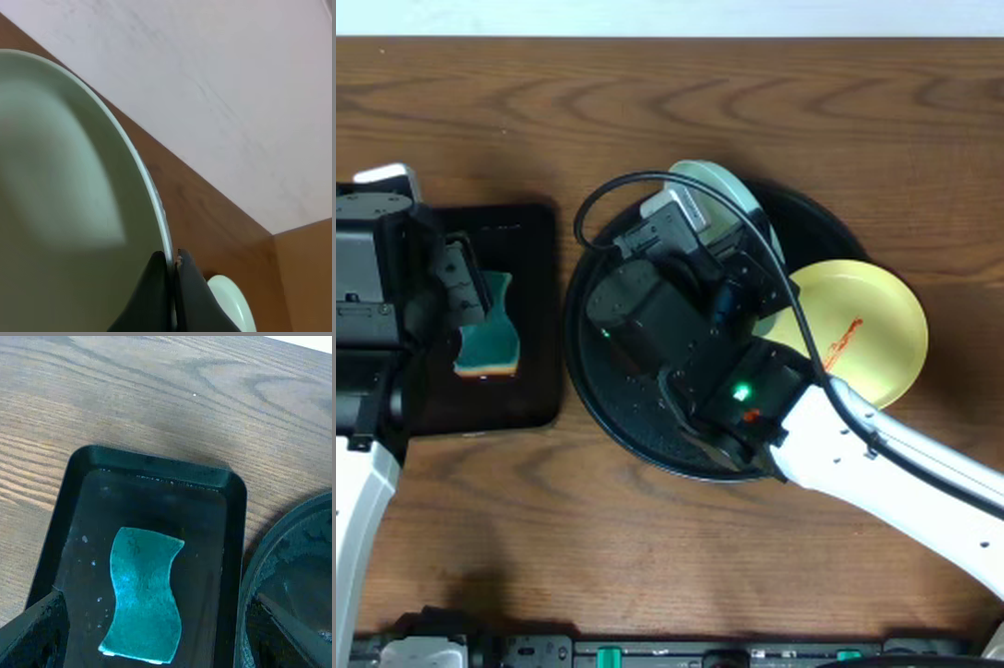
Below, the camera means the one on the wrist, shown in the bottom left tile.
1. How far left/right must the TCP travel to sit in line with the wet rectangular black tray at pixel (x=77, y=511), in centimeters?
8.7 centimeters to the left
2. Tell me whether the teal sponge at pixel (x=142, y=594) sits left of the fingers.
yes
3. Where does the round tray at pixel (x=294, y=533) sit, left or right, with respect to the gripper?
right
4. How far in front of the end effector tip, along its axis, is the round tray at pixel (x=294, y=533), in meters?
about 0.216 meters
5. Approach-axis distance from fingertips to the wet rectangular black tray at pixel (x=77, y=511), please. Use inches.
about 8.6 inches
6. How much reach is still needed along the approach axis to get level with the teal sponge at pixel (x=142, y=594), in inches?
about 5.4 inches
